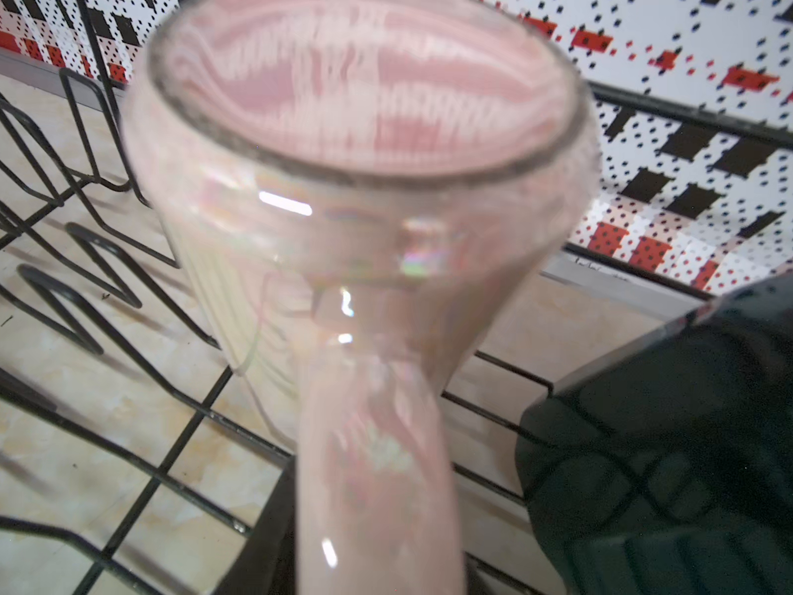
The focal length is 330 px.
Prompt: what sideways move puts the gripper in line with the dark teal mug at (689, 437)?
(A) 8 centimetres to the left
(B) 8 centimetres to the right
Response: (B) 8 centimetres to the right

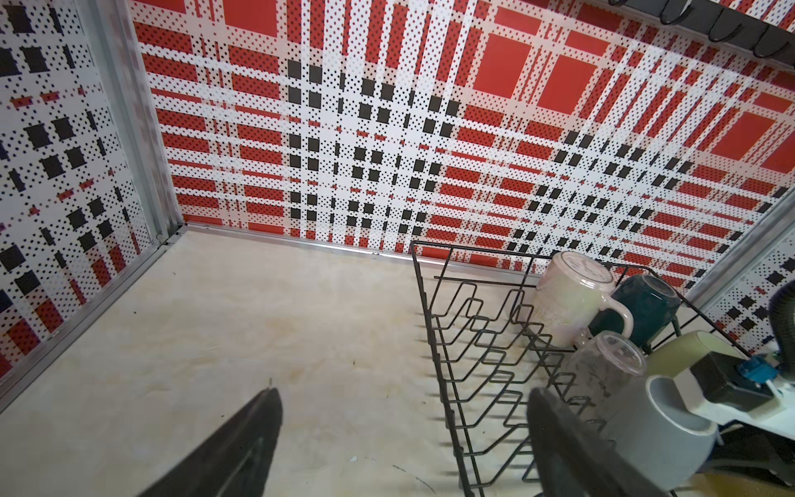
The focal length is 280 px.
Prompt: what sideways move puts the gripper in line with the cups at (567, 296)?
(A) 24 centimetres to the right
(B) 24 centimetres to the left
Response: (A) 24 centimetres to the right

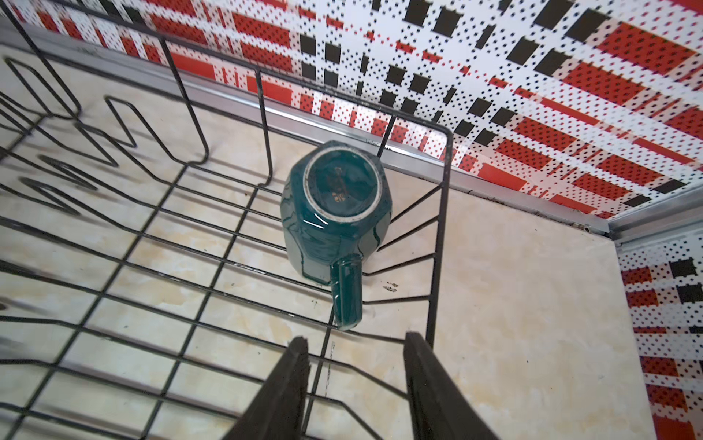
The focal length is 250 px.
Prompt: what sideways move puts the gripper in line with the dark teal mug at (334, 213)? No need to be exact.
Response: 1 centimetre to the left

